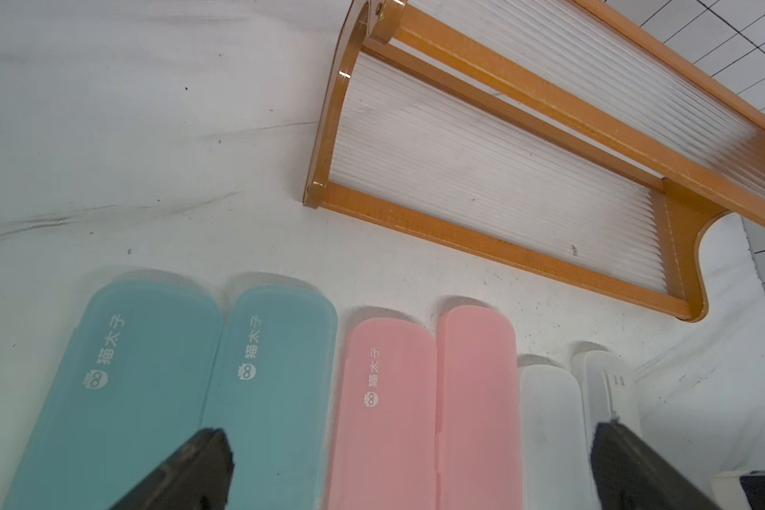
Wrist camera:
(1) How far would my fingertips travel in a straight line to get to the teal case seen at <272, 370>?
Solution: 180mm in a straight line.
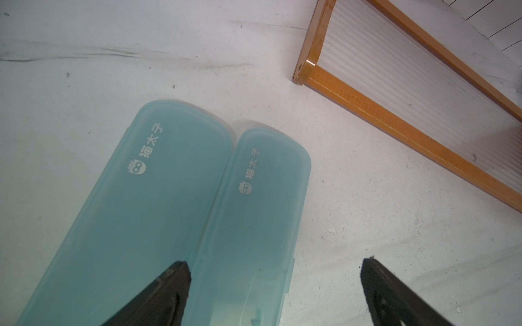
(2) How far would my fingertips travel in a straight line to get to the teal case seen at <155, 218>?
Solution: 83mm in a straight line.
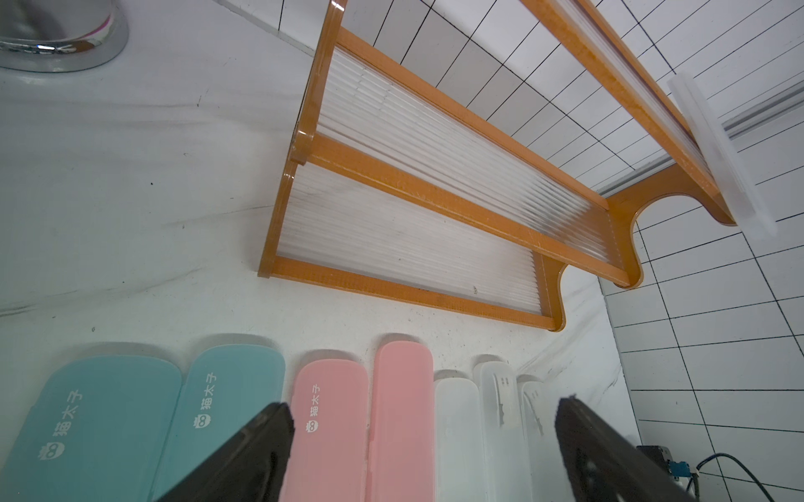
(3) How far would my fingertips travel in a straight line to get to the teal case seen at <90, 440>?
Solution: 248mm in a straight line.
